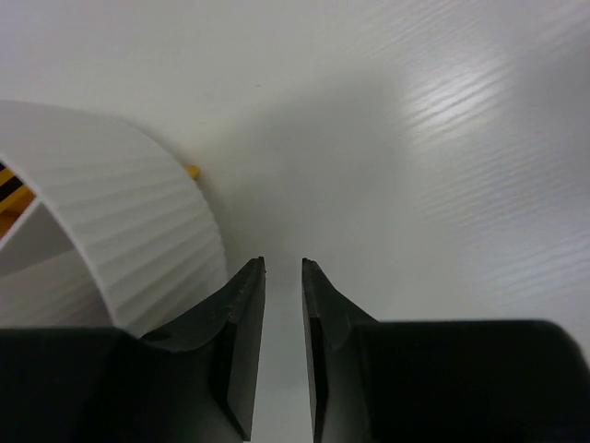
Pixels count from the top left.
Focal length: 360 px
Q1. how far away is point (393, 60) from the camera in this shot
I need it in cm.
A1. Around 15.1 cm.

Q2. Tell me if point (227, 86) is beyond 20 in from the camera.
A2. Nope.

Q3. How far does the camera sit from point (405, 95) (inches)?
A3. Around 6.0 in.

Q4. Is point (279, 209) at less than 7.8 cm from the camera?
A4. Nope.

